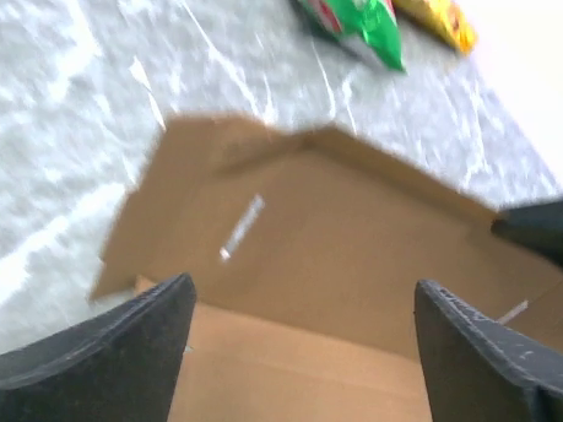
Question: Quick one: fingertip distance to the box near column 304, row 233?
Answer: 4.2in

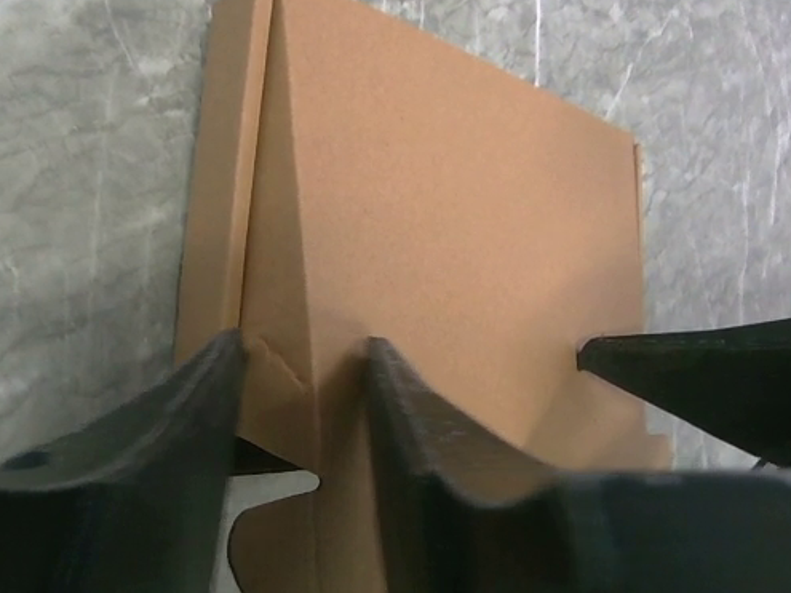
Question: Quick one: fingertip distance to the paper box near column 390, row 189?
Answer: 2.2in

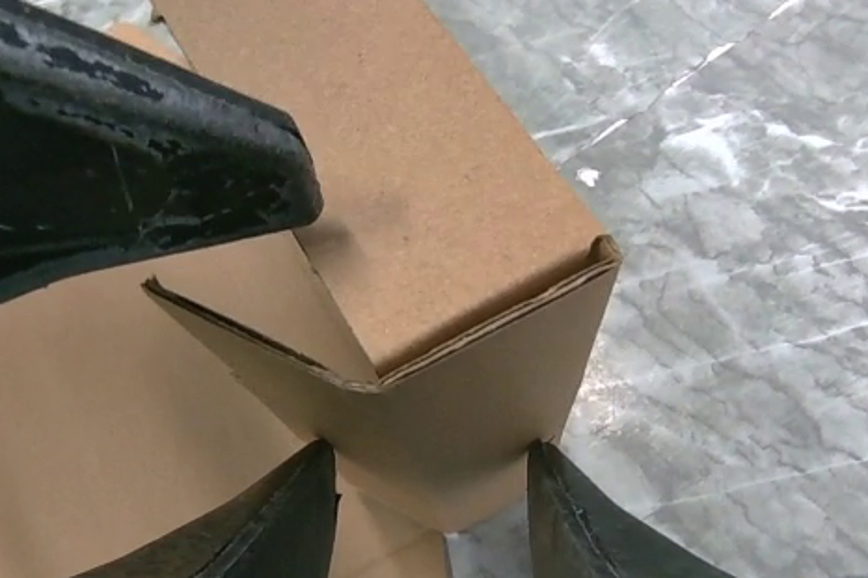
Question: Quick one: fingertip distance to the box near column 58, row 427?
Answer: 5.9in

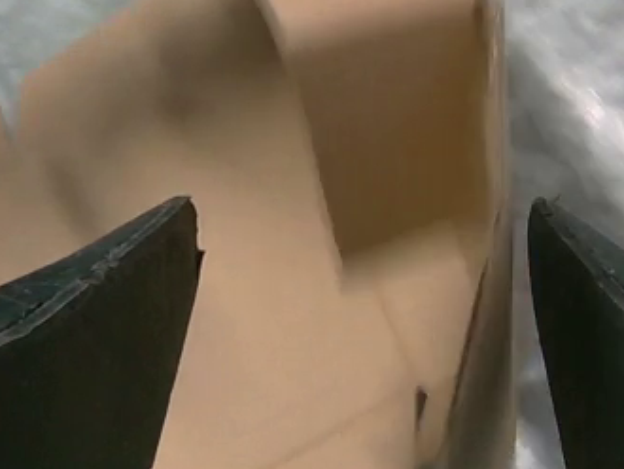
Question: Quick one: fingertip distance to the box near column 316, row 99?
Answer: 2.0in

